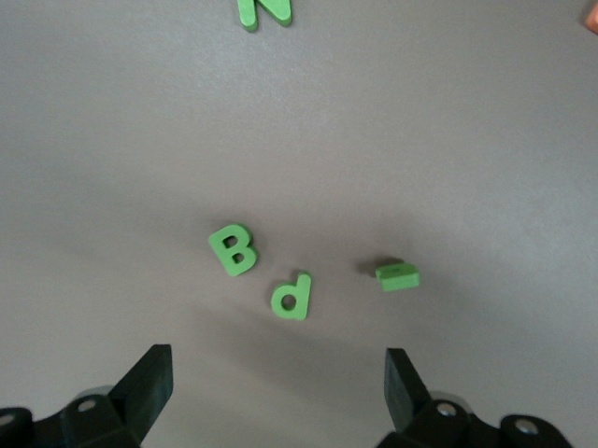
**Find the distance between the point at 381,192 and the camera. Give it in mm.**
232 mm.

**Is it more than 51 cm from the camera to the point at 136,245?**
No.

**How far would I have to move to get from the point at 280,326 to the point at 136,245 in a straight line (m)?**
0.112 m.

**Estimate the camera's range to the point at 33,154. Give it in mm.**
231 mm.

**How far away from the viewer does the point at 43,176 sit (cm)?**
23.3 cm.

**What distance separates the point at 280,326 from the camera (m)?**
0.252 m.

